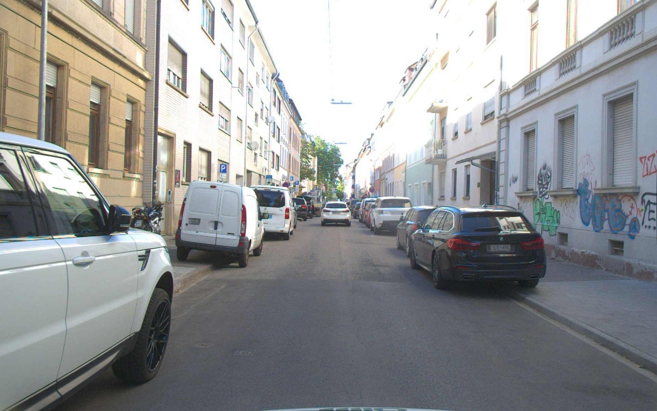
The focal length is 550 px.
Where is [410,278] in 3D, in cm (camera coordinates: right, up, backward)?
(155, -148, -1122)

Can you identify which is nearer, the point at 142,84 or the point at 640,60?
the point at 640,60

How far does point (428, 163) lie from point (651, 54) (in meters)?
21.9

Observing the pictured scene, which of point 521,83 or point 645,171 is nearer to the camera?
point 645,171

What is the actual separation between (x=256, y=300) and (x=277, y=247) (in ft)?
31.5

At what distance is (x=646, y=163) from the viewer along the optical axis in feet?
35.3

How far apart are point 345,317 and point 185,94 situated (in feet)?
49.2

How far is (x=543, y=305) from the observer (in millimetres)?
8484

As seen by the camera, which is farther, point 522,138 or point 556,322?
point 522,138

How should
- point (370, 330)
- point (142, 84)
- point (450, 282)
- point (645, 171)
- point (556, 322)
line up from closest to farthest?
1. point (370, 330)
2. point (556, 322)
3. point (450, 282)
4. point (645, 171)
5. point (142, 84)

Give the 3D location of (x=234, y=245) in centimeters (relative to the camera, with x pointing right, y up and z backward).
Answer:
(-220, -92, -1219)

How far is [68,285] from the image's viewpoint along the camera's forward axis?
9.85ft

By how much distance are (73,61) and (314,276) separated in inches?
279

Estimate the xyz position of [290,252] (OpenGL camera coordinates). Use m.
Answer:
(-1.28, -1.40, -16.16)

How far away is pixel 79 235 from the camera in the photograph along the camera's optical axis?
11.1 ft

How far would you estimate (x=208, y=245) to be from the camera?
12.1m

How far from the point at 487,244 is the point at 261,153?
122 feet

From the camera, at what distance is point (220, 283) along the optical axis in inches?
399

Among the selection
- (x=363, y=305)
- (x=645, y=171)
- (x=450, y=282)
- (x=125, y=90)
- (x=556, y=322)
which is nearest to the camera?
(x=556, y=322)

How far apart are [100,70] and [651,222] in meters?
12.7

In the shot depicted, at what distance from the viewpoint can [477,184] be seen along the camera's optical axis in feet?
77.2

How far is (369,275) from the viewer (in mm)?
11275

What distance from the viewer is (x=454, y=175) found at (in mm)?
28749
